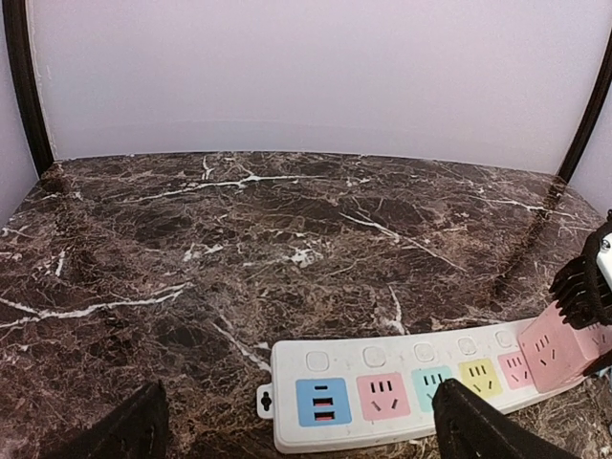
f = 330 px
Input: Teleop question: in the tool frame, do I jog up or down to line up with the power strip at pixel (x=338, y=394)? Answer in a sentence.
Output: In the tool frame, pointing straight at the power strip at pixel (x=338, y=394) requires the gripper to move down.
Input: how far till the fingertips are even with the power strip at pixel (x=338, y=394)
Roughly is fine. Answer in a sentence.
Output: The forward distance from the fingertips along the gripper's pointing direction to the power strip at pixel (x=338, y=394) is 74 mm.
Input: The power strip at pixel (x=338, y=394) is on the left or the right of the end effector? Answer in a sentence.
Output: Horizontally, the power strip at pixel (x=338, y=394) is offset from the gripper to the right.
